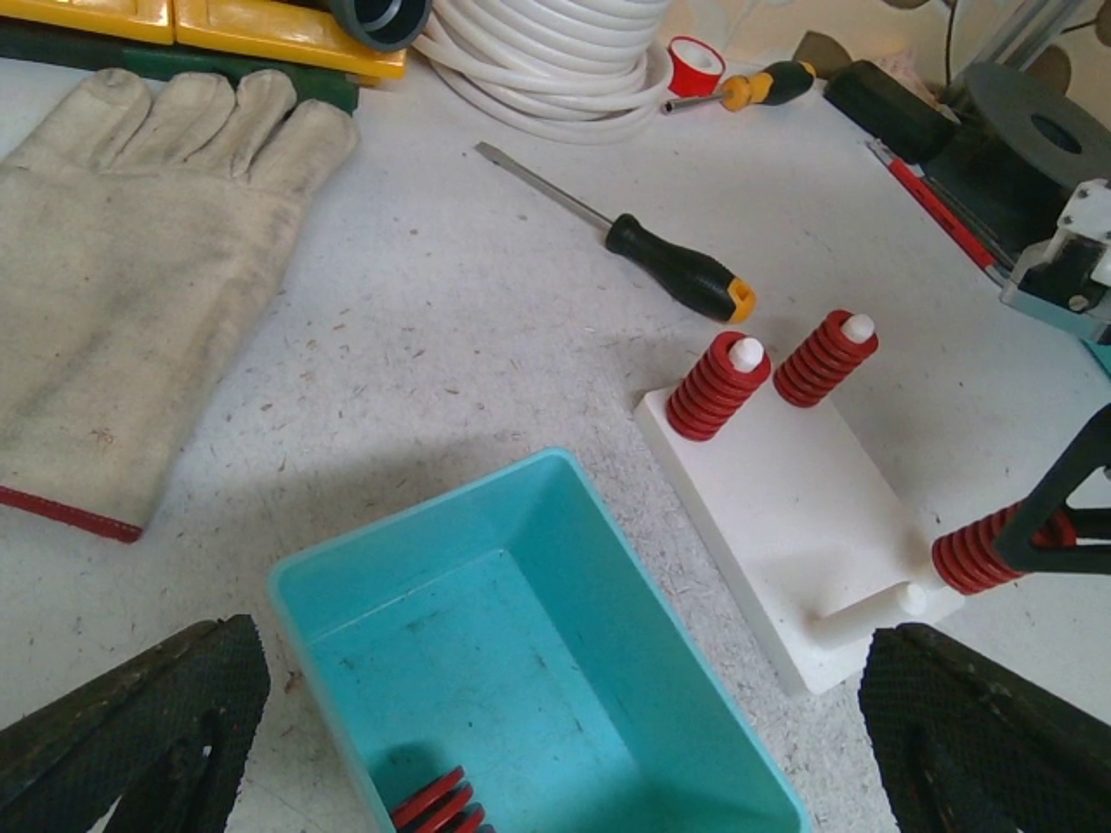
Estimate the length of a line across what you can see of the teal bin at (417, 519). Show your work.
Physical size ~ 10.8 cm
Edge pixels: (356, 785), (685, 631)
Apparent size = sqrt((685 - 356)**2 + (785 - 631)**2) = 363 px
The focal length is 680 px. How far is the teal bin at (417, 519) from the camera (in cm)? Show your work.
Distance = focal length * physical size / apparent size = 680 * 10.8 / 363 = 20.2 cm
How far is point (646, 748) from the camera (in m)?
0.254
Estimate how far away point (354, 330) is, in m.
0.328
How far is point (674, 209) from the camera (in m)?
0.466
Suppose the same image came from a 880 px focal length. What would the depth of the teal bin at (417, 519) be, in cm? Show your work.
Distance = focal length * physical size / apparent size = 880 * 10.8 / 363 = 26.2 cm
